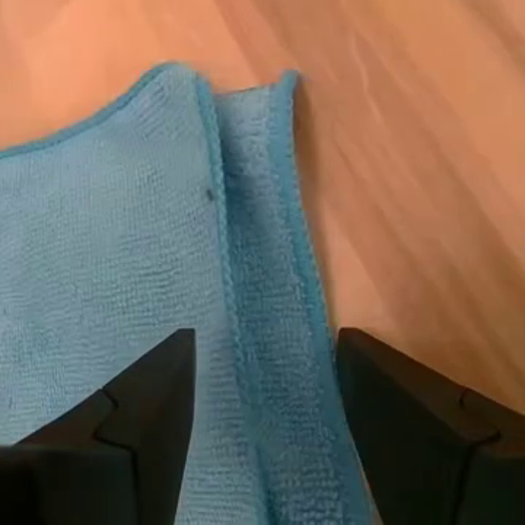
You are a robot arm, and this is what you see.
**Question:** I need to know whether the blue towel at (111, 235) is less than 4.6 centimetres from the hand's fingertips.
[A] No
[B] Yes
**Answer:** A

